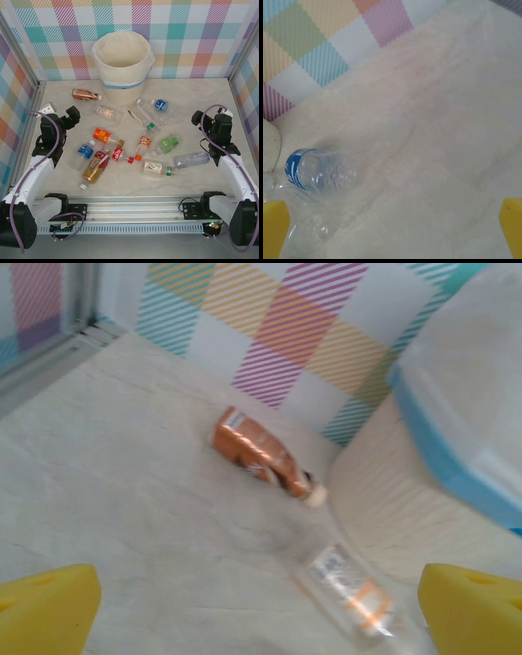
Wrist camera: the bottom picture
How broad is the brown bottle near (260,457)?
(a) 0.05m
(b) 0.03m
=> (a)
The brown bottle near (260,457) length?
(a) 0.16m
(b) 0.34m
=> (a)
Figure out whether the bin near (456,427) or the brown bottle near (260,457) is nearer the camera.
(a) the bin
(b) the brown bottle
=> (a)
